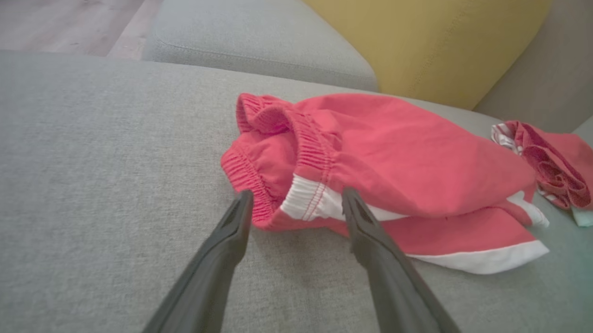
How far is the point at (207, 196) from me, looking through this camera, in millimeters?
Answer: Its depth is about 155 mm.
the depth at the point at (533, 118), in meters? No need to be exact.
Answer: That's 0.58 m.
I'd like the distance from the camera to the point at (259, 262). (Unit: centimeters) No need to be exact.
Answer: Around 13 cm.
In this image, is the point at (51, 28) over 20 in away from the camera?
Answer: Yes.
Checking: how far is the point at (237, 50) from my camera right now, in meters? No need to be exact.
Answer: Roughly 0.45 m from the viewpoint.
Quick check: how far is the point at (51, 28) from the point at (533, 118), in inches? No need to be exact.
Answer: I get 75 in.
